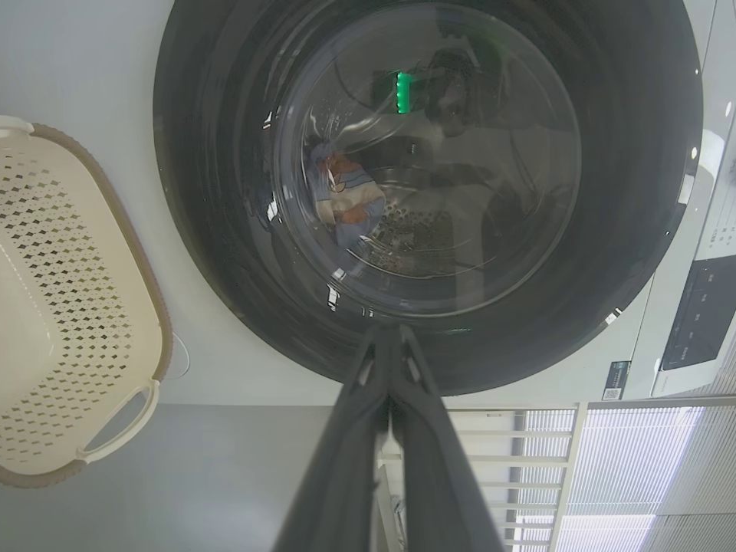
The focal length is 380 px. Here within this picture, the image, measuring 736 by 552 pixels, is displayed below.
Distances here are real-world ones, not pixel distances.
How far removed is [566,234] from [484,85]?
16.1 cm

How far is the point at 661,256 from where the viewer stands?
1.060 ft

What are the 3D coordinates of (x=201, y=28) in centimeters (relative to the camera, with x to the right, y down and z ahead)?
(-13.2, -19.7, 31.2)

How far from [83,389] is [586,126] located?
592 millimetres

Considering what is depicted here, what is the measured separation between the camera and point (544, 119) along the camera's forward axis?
32.9 cm

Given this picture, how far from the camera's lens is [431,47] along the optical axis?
0.329 metres

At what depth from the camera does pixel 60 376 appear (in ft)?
1.516

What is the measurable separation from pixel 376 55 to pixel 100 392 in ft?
1.515

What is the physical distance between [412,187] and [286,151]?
0.426ft

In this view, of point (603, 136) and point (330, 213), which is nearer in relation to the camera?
point (603, 136)

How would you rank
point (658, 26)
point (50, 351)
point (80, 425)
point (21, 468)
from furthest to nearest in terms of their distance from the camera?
point (50, 351), point (80, 425), point (21, 468), point (658, 26)

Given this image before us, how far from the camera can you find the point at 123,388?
0.444m

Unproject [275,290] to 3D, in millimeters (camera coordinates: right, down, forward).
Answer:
(-98, 16, 417)

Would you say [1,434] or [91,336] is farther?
[91,336]

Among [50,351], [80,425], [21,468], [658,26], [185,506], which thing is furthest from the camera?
[185,506]

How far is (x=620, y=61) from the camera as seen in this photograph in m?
0.279

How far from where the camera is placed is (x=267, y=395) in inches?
21.11

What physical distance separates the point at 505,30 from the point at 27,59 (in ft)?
1.466

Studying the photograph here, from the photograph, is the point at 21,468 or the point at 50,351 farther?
the point at 50,351

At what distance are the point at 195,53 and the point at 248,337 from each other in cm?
31.3

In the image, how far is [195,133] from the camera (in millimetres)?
353

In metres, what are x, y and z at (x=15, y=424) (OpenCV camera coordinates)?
(-0.361, 0.152, 0.391)

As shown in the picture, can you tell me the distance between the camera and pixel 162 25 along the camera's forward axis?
34.5 centimetres
